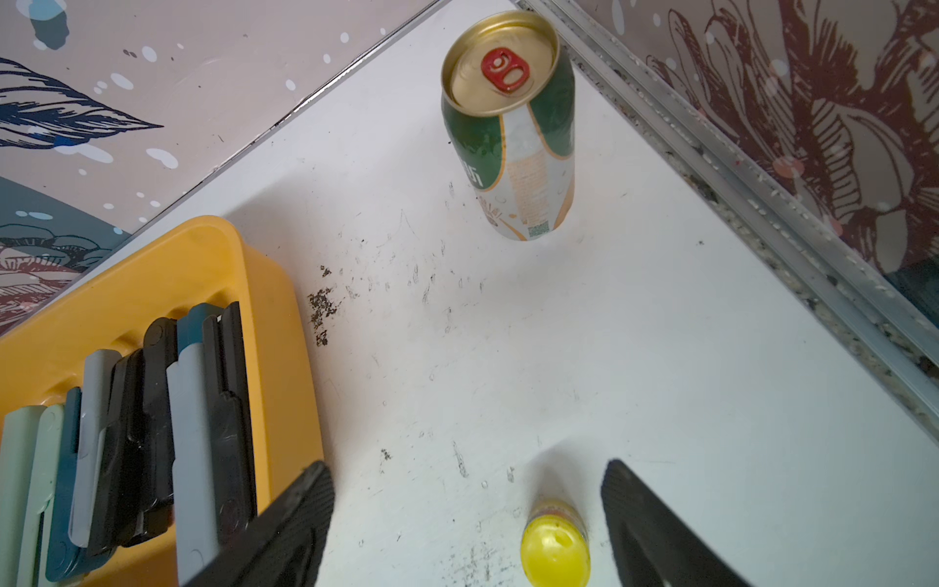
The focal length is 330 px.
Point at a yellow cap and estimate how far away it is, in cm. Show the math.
Pixel: (553, 549)
Edges: (521, 550), (588, 550)
Size in the image = 588 - 521 = 67 px
Real size ≈ 3.2 cm
Distance = focal length × real size / size in the image = 330 × 3.2 / 67 = 15.8 cm
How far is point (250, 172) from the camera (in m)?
0.356
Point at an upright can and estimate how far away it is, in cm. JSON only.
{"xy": [508, 127], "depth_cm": 14.4}
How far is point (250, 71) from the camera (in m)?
0.353
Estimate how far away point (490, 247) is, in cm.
25.2
